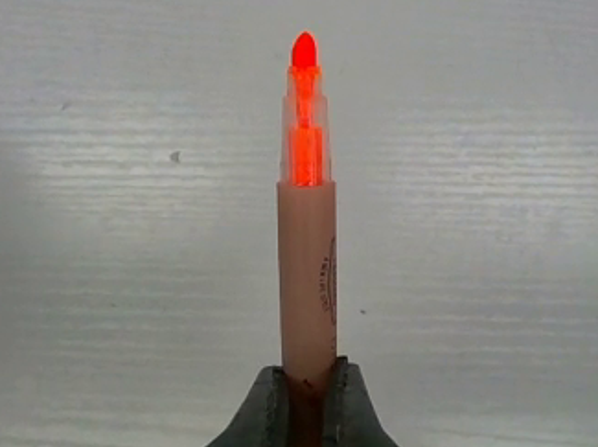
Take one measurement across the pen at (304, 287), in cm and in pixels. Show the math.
Actual size ≈ 1.0 cm
Opposite edges: (281, 288), (336, 287)
Size in pixels = √((336 - 281)² + (288 - 287)²) = 55 px
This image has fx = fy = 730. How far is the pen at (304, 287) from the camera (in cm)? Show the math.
Depth = focal length × actual size / size in pixels = 730 × 1.0 / 55 = 13.3 cm
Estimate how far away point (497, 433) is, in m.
0.24
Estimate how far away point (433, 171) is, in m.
0.23
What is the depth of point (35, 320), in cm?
22.9
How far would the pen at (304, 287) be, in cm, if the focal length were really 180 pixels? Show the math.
Depth = focal length × actual size / size in pixels = 180 × 1.0 / 55 = 3.3 cm
